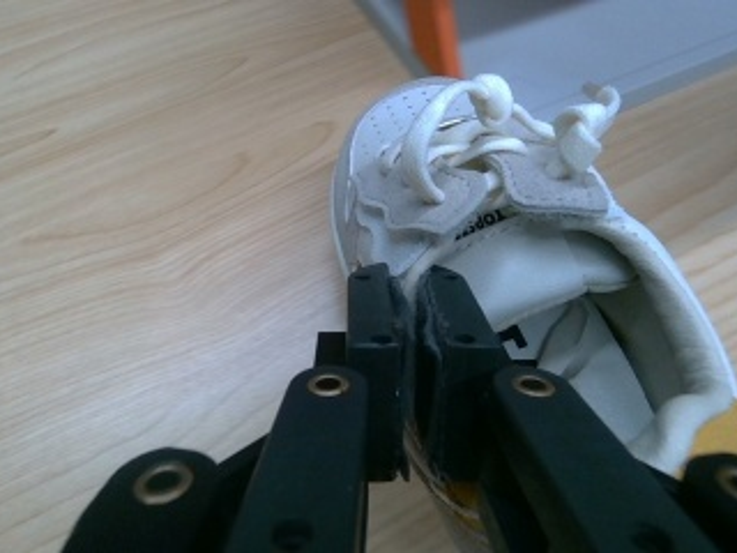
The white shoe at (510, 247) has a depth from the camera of 11.5 cm.
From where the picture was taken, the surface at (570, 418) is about 6.6 cm away.
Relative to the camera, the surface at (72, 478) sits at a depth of 16.2 cm.
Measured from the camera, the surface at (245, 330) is 18.6 cm away.
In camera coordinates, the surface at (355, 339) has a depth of 8.0 cm.
